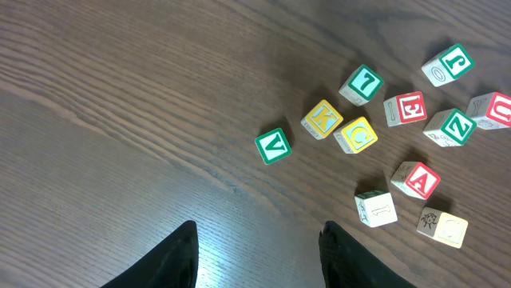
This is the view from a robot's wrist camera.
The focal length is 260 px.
if the hand moves 10 centimetres straight ahead, does it still fall short of the green-faced cube located at (272, 143)
Return a boolean. true
In the approach direction, what's the distance between the fingertips and the yellow-faced cube located at (355, 135)? A rough figure will do. Tell me briefly. Close to 18 centimetres.
What side-to-side motion aligns the claw with the yellow-faced cube located at (355, 135)? A rough figure will do. Tell me briefly. It's 10 centimetres right.
